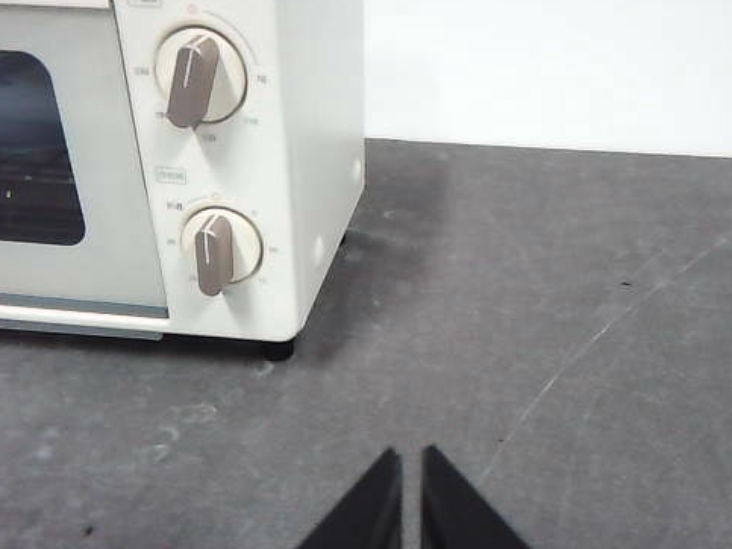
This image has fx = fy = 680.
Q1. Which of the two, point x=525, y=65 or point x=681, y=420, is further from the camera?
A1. Point x=525, y=65 is the farther one.

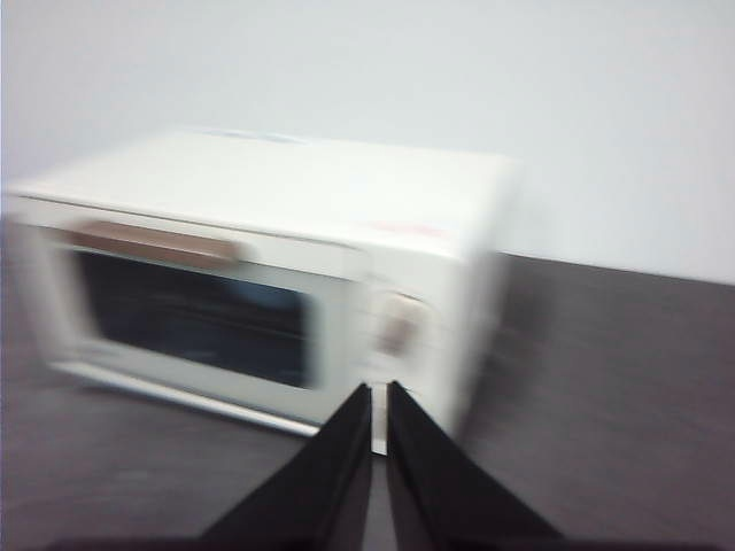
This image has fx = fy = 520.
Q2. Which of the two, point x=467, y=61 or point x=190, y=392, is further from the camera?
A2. Point x=467, y=61 is the farther one.

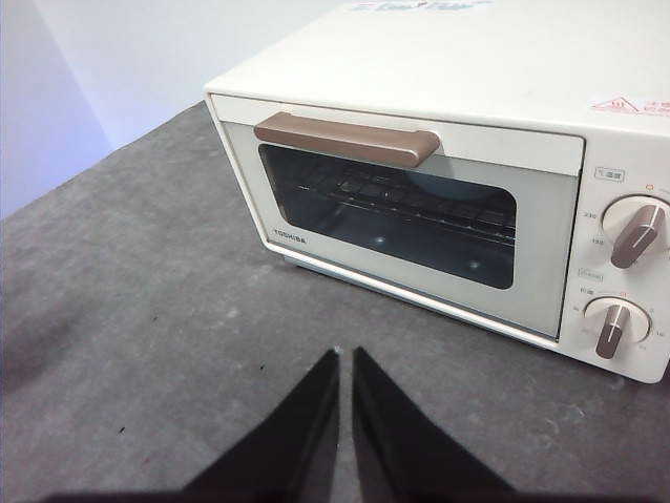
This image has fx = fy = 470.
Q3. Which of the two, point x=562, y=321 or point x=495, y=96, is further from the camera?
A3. Point x=562, y=321 is the farther one.

